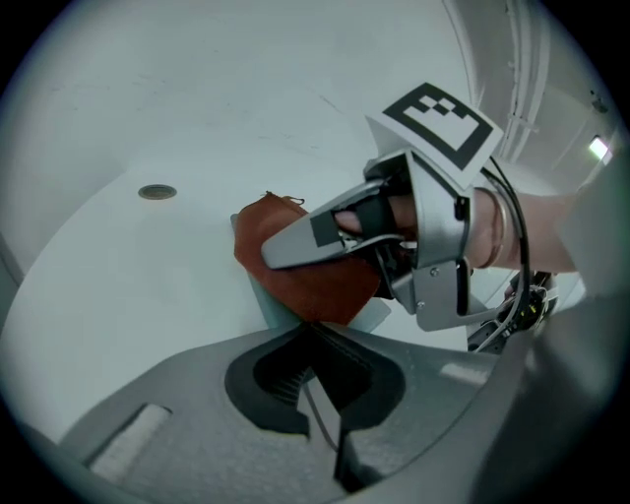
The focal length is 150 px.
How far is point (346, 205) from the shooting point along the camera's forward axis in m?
0.099

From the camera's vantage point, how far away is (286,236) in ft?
0.378

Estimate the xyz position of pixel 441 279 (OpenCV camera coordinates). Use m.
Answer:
(0.091, 0.020, 0.086)

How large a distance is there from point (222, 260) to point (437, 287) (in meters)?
0.202

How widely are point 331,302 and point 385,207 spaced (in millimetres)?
87

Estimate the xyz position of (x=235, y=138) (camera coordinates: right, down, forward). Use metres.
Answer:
(-0.179, -0.257, 0.268)

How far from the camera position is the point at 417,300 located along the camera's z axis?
9.5cm

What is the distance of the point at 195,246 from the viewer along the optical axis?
0.144m

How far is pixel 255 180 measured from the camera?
0.355 meters

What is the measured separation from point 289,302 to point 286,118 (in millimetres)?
409

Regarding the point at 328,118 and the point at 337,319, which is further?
the point at 328,118

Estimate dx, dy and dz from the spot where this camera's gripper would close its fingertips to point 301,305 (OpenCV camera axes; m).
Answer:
(-0.019, -0.004, 0.018)

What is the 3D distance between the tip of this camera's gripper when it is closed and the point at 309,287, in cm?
2.9

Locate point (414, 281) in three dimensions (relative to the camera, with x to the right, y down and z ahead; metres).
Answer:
(0.074, 0.022, 0.095)

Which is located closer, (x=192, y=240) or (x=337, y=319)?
(x=337, y=319)

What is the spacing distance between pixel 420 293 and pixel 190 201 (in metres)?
0.326

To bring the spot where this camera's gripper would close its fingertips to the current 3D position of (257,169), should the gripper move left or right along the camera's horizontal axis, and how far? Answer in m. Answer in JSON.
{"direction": "left", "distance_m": 0.154}

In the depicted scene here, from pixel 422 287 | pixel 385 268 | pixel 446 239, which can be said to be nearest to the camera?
pixel 446 239

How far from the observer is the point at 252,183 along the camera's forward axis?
354 mm

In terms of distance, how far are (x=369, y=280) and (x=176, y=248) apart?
0.644 ft

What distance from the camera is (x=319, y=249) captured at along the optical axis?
10.7cm

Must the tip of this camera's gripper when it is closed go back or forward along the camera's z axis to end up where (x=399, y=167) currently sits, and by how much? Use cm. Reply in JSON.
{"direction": "back", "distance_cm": 3.4}

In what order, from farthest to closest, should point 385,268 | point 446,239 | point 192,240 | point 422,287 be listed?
point 192,240 → point 385,268 → point 422,287 → point 446,239

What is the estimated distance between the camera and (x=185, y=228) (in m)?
0.154

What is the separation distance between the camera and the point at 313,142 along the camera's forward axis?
0.365m

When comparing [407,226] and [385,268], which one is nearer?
[407,226]
